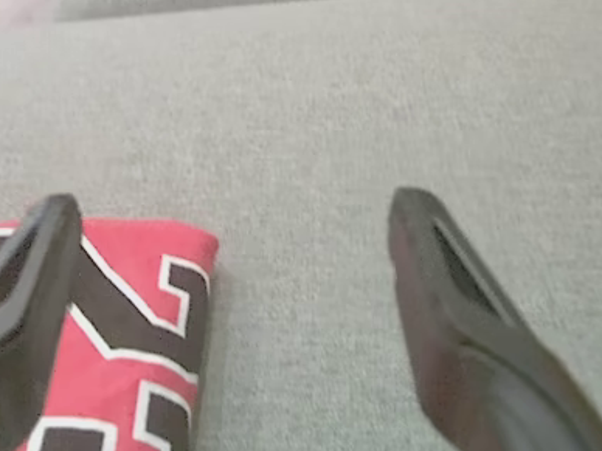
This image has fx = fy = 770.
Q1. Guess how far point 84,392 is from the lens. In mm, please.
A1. Depth: 189 mm.

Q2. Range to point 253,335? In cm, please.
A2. Roughly 23.2 cm.

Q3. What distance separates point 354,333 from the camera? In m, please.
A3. Approximately 0.230 m.

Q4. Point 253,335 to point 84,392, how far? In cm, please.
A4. About 5.8 cm apart.

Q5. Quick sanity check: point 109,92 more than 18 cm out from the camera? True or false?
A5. true

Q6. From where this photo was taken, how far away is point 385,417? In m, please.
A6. Approximately 0.210 m.

